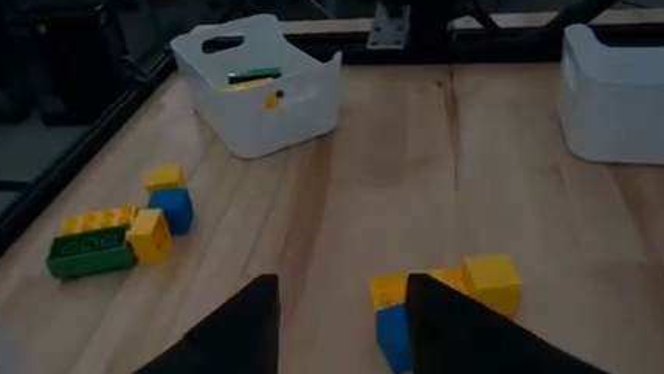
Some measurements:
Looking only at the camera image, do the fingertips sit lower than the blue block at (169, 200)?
Yes.
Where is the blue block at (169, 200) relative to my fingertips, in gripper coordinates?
The fingertips will meet the blue block at (169, 200) after a gripper-frame move of 4.9 inches to the left, 3.1 inches down and 12.2 inches forward.
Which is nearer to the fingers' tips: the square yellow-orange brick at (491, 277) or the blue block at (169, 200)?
The closer one is the square yellow-orange brick.
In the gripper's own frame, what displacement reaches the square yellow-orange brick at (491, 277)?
Move the gripper 4.3 inches to the right, 3.6 inches down and 7.6 inches forward.
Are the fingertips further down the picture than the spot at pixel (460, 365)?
No.
